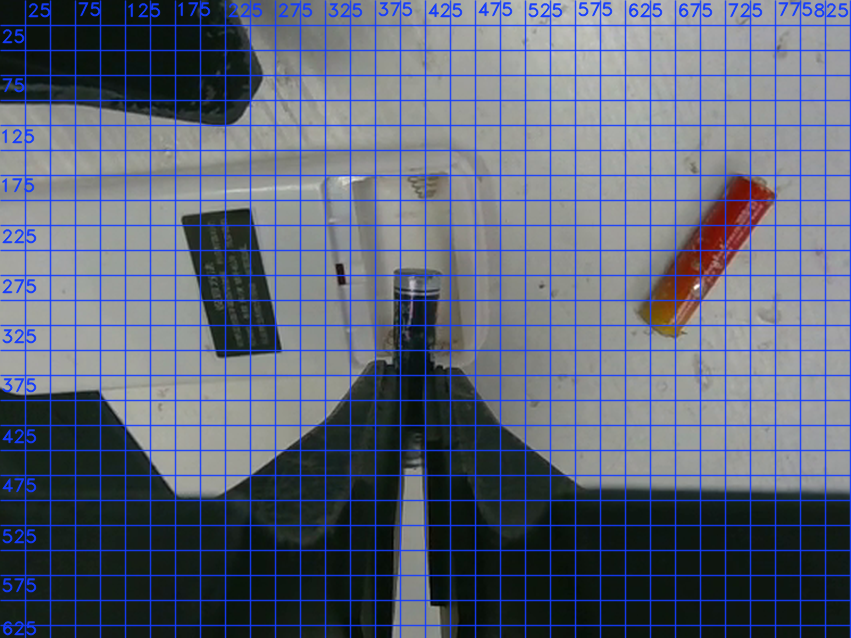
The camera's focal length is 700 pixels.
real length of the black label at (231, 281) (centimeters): 4
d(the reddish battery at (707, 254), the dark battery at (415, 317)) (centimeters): 8
